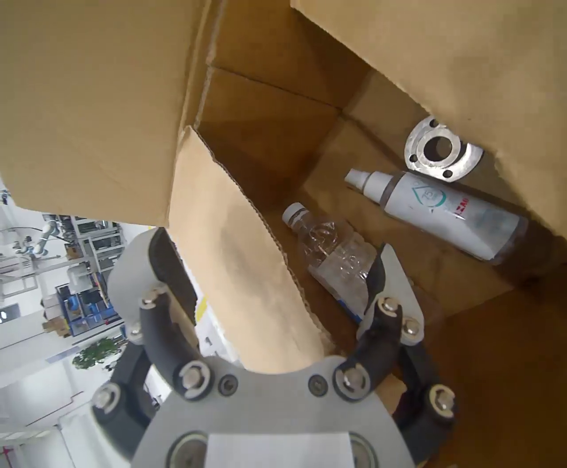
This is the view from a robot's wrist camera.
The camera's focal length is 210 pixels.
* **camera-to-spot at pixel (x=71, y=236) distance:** 4.15 meters
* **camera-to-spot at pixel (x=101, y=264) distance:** 4.61 meters
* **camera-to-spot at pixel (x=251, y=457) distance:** 0.05 meters
